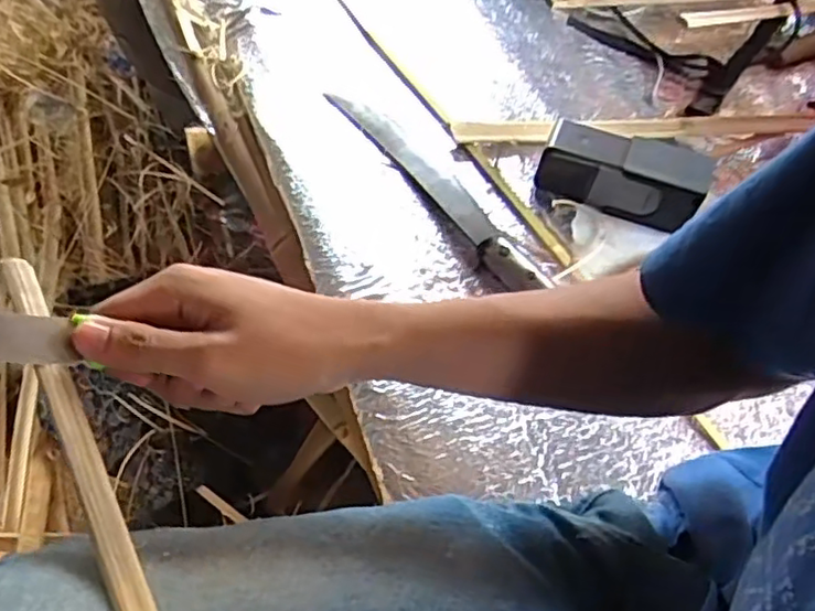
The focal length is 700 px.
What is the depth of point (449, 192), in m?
0.706
